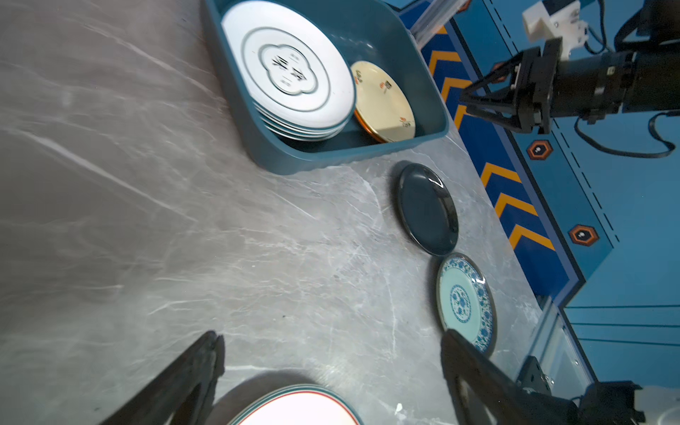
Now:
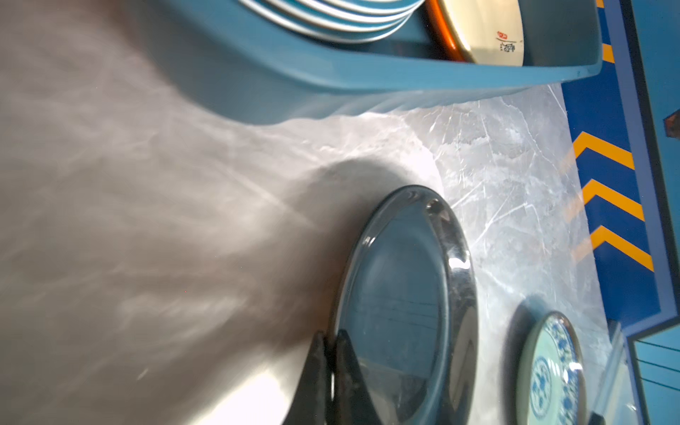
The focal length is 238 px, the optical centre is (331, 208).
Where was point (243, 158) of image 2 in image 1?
[280, 189]
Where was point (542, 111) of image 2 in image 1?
[445, 153]
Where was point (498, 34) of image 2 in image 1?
[400, 118]
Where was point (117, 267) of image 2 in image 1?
[242, 227]
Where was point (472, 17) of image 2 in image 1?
[383, 114]
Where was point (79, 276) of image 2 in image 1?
[232, 229]
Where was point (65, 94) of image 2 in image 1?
[224, 171]
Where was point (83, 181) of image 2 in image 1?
[231, 198]
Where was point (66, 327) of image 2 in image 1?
[230, 246]
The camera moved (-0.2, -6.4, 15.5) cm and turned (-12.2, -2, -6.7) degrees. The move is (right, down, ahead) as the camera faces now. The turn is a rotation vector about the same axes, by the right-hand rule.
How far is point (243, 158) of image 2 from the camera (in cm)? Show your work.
In image 1: (280, 189)
Lens distortion: small
Corrected for the turn = (280, 189) rotated by (12.2, 2, 6.7) degrees = (292, 131)
Disparity in x = 292 − 243 = 49 px
Pixels from centre = 292 − 331 = -39 px
Depth = (focal length × move right − pixels from centre × move ahead) / disparity = (238 × (-0.2) − (-39) × 15.5) / 49 = (-47.6 − (-604.5)) / 49 = 556.9 / 49 = 11.4 cm
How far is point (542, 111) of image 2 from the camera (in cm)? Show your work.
In image 1: (445, 153)
Lens distortion: small
Corrected for the turn = (445, 153) rotated by (12.2, 2, 6.7) degrees = (473, 110)
Disparity in x = 473 − 542 = -69 px
Pixels from centre = 473 − 331 = 142 px
Depth = (focal length × move right − pixels from centre × move ahead) / disparity = (238 × (-0.2) − 142 × 15.5) / (-69) = (-47.6 − 2201) / (-69) = -2248.6 / (-69) = 32.6 cm
